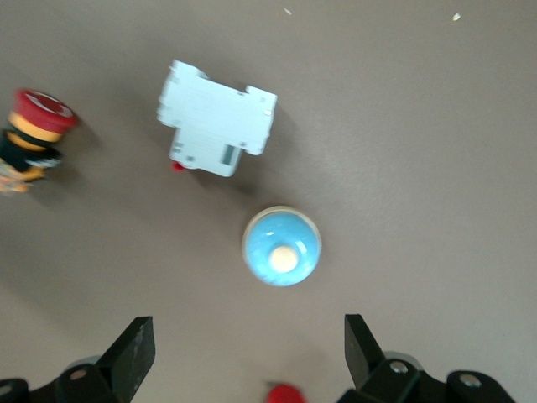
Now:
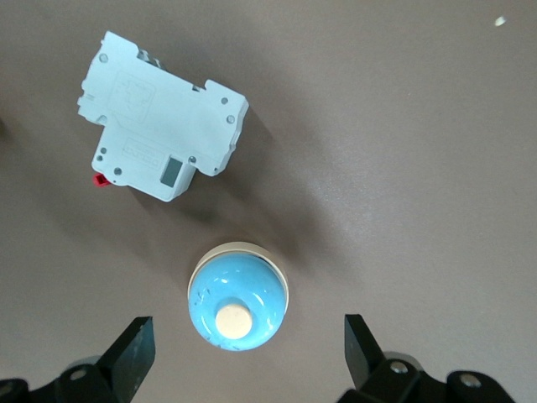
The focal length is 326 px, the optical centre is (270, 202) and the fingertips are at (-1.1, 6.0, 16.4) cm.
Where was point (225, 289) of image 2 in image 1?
[274, 237]
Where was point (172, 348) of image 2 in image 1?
[233, 292]
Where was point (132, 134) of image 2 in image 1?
[199, 131]
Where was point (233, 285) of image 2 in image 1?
[280, 233]
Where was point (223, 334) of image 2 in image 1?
[276, 269]
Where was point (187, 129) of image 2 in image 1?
[237, 123]
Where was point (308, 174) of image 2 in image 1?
[324, 148]
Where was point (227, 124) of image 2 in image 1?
[265, 116]
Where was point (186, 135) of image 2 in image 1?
[237, 127]
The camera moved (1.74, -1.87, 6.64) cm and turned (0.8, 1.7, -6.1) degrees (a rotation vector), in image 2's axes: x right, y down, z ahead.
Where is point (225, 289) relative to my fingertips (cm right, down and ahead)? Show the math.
Same point in image 1: (274, 237)
Lens distortion: small
With the camera's turn undone = (274, 237) rotated by (-0.8, -1.7, 6.1) degrees = (260, 241)
Disparity in y = 241 - 289 = -48 px
Pixels from centre = 241 - 202 = 39 px
Depth = (focal length × move down - pixels from centre × move ahead) / disparity = (326 × (-1.87) - 39 × 6.64) / (-48) = (-609.62 - 258.96) / (-48) = -868.58 / (-48) = 18.1 cm
Right of the camera = (x - centre x) × depth / focal length = (225 - 270) × 18.1 / 326 = -2.5 cm
Down from the camera = (y - centre y) × depth / focal length = (289 - 202) × 18.1 / 326 = 4.8 cm
Offset = (right, down, depth) - fingertips = (-2.5, 4.8, 18.1) - (-1.1, 6.0, 16.4) = (-1.4, -1.2, 1.7) cm
Would the fingertips close on that exact spot? no
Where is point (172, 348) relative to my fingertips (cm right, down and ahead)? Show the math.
Same point in image 1: (233, 292)
Lens distortion: small
With the camera's turn undone = (233, 292) rotated by (-0.8, -1.7, 6.1) degrees = (213, 292)
Disparity in y = 292 - 348 = -56 px
Pixels from centre = 292 - 202 = 90 px
Depth = (focal length × move down - pixels from centre × move ahead) / disparity = (326 × (-1.87) - 90 × 6.64) / (-56) = (-609.62 - 597.6) / (-56) = -1207.22 / (-56) = 21.6 cm
Right of the camera = (x - centre x) × depth / focal length = (172 - 270) × 21.6 / 326 = -6.5 cm
Down from the camera = (y - centre y) × depth / focal length = (348 - 202) × 21.6 / 326 = 9.7 cm
Offset = (right, down, depth) - fingertips = (-6.5, 9.7, 21.6) - (-1.1, 6.0, 16.4) = (-5.4, 3.7, 5.2) cm
Would the fingertips close on that exact spot? no
